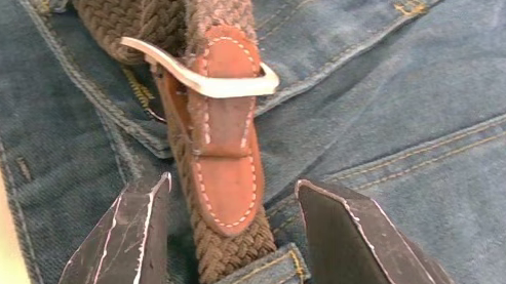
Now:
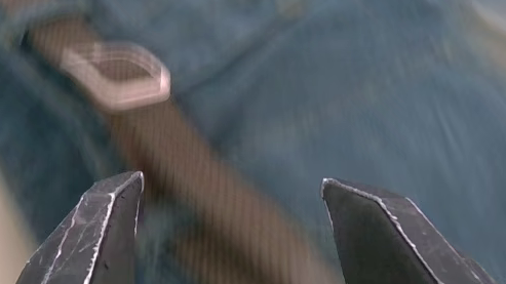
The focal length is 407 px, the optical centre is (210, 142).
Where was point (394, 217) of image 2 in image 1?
on the gripper
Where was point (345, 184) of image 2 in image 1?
on the gripper
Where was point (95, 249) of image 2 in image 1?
on the gripper
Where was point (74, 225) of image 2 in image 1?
on the gripper
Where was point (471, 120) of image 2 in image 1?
out of view
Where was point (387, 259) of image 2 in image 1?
on the gripper
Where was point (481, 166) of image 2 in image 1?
out of view
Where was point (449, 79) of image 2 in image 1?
out of view
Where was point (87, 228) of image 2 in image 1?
on the gripper
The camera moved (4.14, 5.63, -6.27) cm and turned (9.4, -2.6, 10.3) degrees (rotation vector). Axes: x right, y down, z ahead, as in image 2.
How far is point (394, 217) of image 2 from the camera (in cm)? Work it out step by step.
Same point in image 1: it moves with the camera, so can't triangulate
Estimated depth: about 7.2 cm
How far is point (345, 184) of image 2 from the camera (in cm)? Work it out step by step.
Same point in image 1: it moves with the camera, so can't triangulate
Estimated depth: about 9.1 cm
